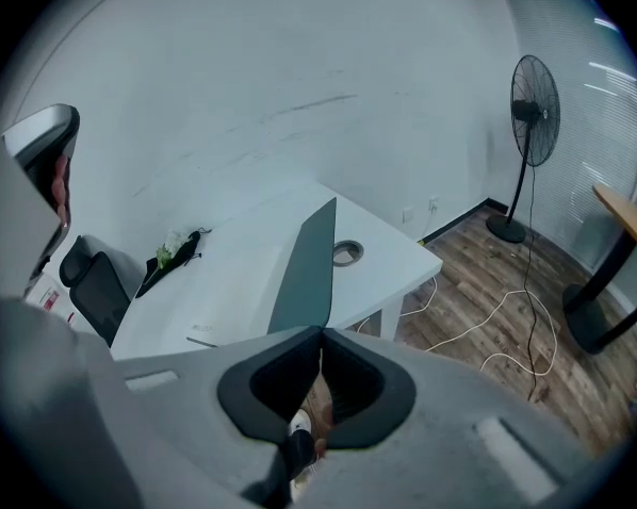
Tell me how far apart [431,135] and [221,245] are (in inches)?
46.73

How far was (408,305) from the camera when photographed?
0.892 m

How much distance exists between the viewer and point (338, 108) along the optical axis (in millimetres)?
512

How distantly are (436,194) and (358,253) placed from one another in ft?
3.536

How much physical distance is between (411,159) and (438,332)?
38.48 inches

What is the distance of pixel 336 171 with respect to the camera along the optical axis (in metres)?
0.664

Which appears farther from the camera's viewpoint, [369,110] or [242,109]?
[369,110]

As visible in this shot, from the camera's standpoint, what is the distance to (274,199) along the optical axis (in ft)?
2.079

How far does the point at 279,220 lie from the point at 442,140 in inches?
43.25

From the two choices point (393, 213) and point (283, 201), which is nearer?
point (283, 201)

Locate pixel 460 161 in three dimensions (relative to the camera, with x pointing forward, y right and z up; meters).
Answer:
(0.837, 1.043, 0.680)

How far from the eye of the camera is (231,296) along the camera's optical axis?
284mm

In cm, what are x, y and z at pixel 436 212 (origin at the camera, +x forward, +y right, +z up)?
(102.2, 88.3, 31.2)

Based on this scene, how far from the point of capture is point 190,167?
47.3 centimetres

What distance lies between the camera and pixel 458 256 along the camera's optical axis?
1000 millimetres

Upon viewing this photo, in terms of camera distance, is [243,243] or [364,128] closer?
[243,243]

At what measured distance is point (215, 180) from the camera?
535mm
